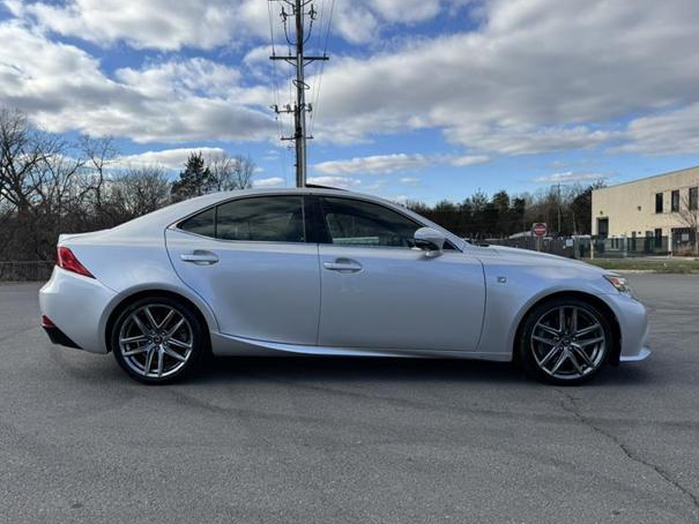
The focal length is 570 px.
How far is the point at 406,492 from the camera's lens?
2937 millimetres

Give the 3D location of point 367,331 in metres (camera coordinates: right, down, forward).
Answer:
(0.15, 0.57, 4.63)

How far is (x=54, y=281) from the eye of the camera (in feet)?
15.5

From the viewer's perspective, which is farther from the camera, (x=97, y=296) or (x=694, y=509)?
(x=97, y=296)

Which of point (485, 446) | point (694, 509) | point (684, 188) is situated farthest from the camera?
point (684, 188)

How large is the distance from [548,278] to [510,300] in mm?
367

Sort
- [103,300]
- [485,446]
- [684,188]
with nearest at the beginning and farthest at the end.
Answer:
[485,446]
[103,300]
[684,188]

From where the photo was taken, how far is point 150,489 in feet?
9.63

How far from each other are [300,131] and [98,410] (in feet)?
81.6

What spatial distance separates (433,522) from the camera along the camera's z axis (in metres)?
2.66

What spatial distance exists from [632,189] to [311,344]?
66.3 m

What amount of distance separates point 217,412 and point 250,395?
0.43 m

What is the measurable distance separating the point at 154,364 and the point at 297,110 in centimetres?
2471

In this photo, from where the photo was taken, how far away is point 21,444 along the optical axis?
3486 mm

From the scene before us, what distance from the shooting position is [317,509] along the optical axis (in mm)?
2763

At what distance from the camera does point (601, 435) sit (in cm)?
372

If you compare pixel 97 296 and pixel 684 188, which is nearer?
pixel 97 296

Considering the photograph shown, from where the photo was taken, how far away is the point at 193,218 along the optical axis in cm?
484

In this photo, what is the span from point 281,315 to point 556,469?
2.34m

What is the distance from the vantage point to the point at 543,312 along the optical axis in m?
4.67

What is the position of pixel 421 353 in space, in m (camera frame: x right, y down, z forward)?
(0.59, 0.76, 4.70)

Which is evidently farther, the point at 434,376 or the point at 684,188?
the point at 684,188

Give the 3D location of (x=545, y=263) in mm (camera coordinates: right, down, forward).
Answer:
(1637, 14, 4765)
